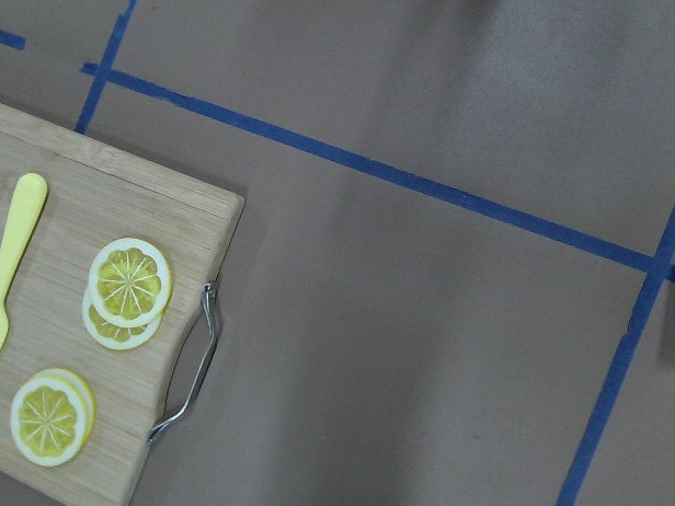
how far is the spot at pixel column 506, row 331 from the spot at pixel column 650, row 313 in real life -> 0.09 m.
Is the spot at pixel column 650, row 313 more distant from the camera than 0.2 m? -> Yes.
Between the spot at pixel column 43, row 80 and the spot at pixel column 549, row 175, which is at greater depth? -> The spot at pixel column 43, row 80.
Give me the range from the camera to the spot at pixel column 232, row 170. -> 0.35 m.
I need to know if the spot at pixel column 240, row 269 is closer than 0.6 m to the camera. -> Yes.
